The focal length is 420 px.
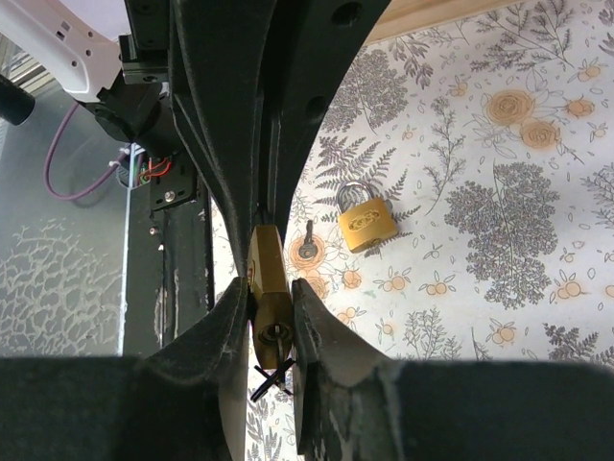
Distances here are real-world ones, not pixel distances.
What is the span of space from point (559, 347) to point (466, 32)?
0.327 meters

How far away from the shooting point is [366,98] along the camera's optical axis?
0.474 meters

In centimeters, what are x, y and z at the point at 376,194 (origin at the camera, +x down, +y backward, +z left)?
(-3.6, -42.5, -6.9)

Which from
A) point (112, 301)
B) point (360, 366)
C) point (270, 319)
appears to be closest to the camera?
point (360, 366)

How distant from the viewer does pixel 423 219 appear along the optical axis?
0.398 meters

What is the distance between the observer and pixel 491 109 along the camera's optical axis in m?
0.413

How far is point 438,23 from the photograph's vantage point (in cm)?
47.3

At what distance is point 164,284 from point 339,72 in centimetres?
42.1

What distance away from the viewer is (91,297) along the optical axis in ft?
1.706

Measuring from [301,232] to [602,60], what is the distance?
31.5 cm

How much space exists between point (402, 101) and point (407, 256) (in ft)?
0.574

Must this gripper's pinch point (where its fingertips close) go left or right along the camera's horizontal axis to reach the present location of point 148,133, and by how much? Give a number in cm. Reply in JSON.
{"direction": "left", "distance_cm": 18.5}

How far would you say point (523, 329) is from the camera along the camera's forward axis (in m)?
0.335

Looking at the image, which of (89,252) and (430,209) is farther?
(89,252)

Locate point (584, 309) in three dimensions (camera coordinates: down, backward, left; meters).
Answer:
(0.060, -0.326, -0.208)

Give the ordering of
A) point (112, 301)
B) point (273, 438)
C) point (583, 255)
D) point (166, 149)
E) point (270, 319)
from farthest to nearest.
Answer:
point (166, 149)
point (112, 301)
point (273, 438)
point (583, 255)
point (270, 319)

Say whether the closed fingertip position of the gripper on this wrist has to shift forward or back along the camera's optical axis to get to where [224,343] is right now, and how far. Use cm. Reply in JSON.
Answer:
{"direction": "back", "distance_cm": 6.3}

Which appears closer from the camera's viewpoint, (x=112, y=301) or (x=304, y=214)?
(x=304, y=214)

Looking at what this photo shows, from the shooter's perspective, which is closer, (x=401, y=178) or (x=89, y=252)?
(x=401, y=178)

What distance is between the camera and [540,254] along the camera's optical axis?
0.351m

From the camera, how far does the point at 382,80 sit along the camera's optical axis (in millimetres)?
475

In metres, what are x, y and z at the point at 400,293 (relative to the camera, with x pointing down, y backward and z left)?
(0.057, -0.380, -0.083)

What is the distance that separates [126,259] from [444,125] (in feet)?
1.342

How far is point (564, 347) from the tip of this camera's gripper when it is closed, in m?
0.275

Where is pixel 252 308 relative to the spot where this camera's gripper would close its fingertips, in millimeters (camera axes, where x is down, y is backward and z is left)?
(3, 27, 3)

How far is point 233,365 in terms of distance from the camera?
7.4cm

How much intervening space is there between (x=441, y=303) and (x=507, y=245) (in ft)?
0.242
